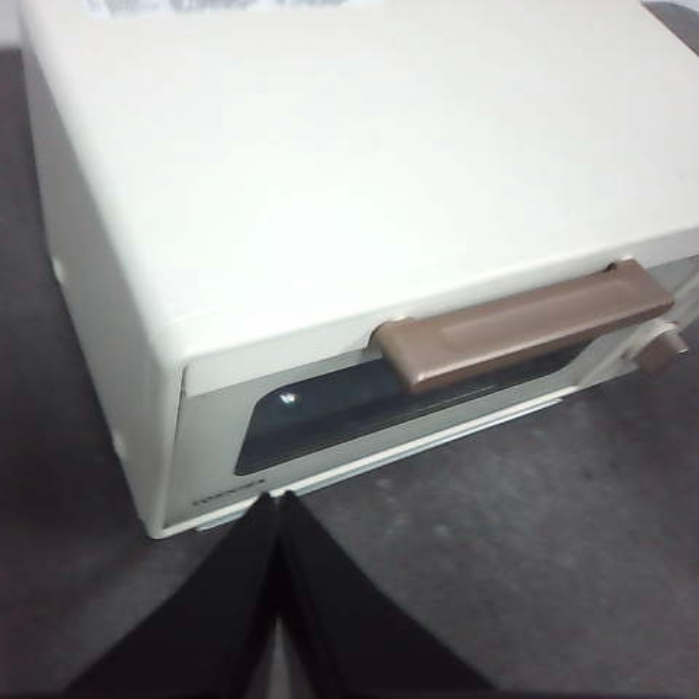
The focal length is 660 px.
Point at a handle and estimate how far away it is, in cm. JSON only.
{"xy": [457, 345], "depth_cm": 24.0}
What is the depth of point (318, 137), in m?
0.265
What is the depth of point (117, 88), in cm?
25.9
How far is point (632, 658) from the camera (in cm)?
38.6
